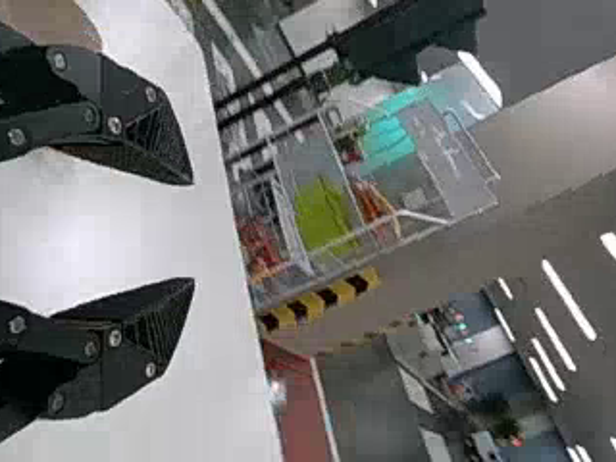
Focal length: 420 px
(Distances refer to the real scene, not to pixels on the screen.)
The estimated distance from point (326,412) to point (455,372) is 9.99 metres.
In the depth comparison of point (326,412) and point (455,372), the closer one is point (326,412).
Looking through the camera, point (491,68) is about 4.80 metres away.
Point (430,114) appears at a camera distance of 2.04 metres.
